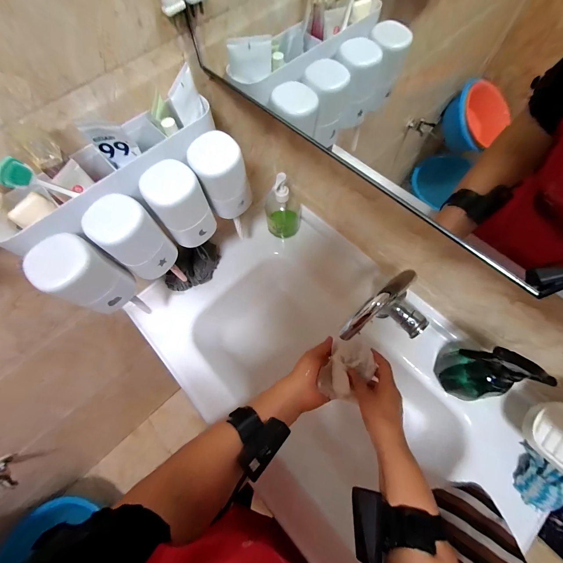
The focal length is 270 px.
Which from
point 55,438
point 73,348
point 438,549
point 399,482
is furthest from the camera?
point 55,438

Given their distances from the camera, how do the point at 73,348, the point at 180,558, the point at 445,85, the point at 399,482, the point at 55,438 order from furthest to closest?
the point at 445,85, the point at 55,438, the point at 73,348, the point at 399,482, the point at 180,558

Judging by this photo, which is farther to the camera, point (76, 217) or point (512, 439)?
point (512, 439)

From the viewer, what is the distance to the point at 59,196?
30.8 cm

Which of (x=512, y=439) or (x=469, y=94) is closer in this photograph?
(x=512, y=439)

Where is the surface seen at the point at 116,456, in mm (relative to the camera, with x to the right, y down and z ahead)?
(-663, 705, 1069)

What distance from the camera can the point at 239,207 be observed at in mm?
420

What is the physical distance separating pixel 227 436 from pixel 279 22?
59.8 cm

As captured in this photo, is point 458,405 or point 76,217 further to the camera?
point 458,405

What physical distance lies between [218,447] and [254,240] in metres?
0.448

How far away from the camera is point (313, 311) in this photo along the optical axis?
631 millimetres

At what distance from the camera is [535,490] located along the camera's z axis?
0.404 meters

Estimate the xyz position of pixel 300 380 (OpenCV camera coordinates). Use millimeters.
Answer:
(30, 160, 429)

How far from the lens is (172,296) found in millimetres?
594

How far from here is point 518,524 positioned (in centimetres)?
40.7

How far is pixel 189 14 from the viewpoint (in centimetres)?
30.9

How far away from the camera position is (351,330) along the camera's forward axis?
1.295 feet

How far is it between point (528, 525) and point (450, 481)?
10.8 cm

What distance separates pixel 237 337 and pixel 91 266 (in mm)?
366

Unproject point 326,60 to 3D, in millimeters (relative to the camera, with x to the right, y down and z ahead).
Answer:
(66, -322, 387)

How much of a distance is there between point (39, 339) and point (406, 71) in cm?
107.0

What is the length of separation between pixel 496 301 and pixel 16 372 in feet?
2.734

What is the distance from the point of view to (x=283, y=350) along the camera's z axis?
2.052 feet
